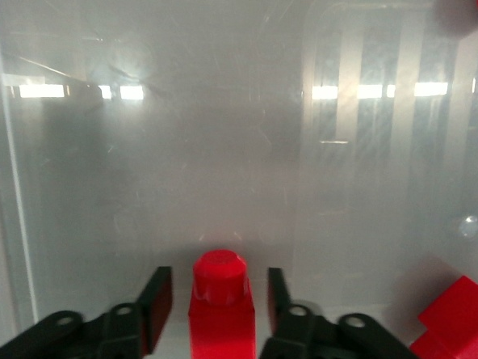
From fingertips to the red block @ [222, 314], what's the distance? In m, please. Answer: 0.02
